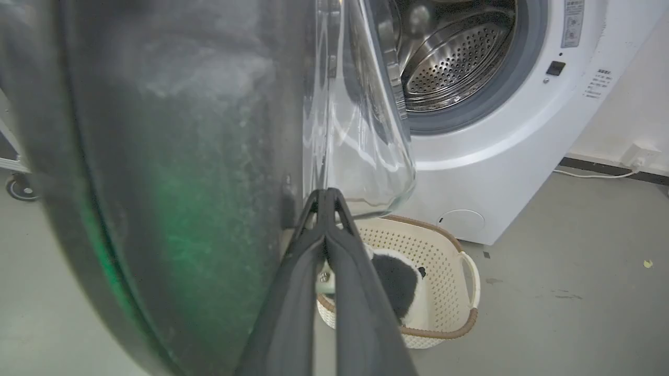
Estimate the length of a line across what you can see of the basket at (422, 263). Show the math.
Real size ≈ 24.6 cm
Opposite edges: (404, 218), (454, 338)
Apparent size = √((454 − 404)² + (338 − 218)²) = 130 px
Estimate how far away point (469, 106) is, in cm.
48.9
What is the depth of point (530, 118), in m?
0.466
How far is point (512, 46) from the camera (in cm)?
41.6
